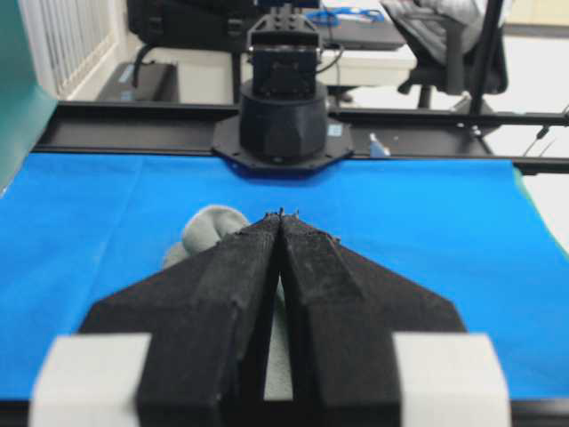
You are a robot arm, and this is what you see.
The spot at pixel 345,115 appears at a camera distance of 90.2 cm.
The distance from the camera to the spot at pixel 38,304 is 9.5 cm.
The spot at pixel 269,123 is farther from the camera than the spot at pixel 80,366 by 61.9 cm.
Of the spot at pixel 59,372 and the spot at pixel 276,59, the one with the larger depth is the spot at pixel 276,59.
